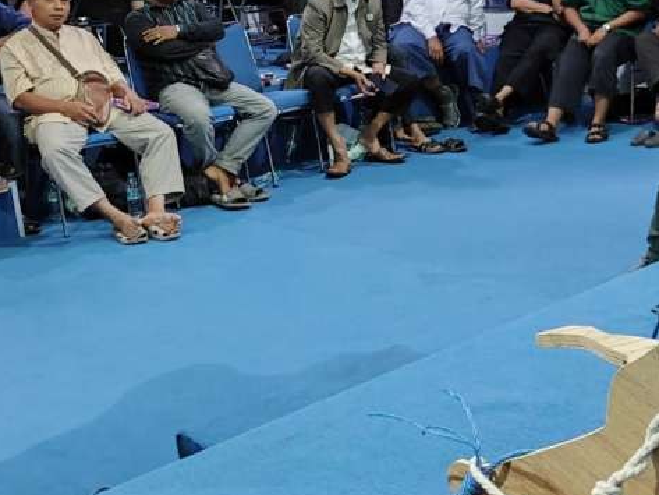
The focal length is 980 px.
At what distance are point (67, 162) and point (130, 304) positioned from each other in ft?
3.93

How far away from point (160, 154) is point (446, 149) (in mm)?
1881

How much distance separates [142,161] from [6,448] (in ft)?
7.73

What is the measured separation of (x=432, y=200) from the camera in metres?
4.76

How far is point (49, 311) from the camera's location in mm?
3672

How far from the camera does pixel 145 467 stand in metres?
2.45

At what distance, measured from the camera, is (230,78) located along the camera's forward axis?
205 inches

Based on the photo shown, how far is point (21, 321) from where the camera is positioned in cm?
359

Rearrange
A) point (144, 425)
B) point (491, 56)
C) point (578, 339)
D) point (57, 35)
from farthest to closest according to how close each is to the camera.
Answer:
1. point (491, 56)
2. point (57, 35)
3. point (144, 425)
4. point (578, 339)

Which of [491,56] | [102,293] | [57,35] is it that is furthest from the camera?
[491,56]

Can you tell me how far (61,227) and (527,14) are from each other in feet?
11.3

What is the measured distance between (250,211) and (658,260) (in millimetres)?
2416

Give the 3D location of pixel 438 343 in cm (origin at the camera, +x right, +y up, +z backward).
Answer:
(33, -29, -300)

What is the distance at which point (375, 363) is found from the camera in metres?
2.91

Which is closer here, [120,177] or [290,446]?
[290,446]

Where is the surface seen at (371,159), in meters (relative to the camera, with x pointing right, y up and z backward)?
(0.25, 0.53, -5.80)

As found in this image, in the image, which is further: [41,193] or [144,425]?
[41,193]

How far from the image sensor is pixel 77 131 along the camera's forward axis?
464 centimetres

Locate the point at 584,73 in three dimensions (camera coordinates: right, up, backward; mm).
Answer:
(1632, 1113, -6136)

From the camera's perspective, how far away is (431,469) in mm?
1701

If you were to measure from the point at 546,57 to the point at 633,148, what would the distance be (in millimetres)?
1152

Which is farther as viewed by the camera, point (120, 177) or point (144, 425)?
point (120, 177)

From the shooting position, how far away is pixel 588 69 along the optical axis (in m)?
6.15
